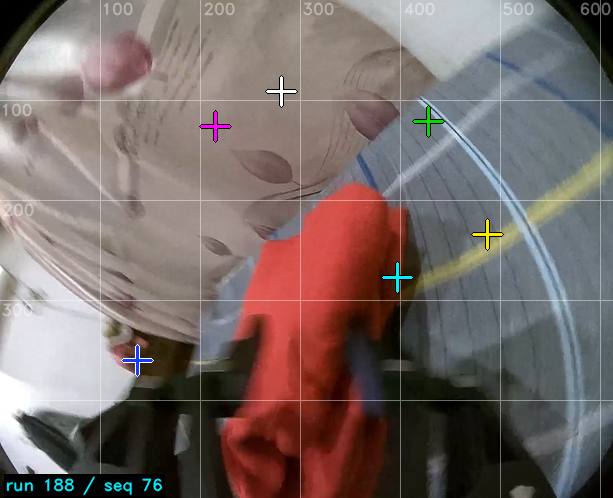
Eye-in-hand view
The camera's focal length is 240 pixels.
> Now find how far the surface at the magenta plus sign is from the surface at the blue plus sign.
54.4 inches
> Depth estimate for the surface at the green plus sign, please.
6.9 inches
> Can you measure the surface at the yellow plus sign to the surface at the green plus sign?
5.4 inches
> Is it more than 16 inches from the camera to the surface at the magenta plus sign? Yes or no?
No
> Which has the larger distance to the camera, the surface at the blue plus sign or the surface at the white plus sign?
The surface at the blue plus sign
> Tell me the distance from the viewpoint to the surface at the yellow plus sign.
4.1 inches
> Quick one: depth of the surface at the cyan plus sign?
5.9 inches
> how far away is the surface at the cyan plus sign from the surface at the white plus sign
9.0 inches
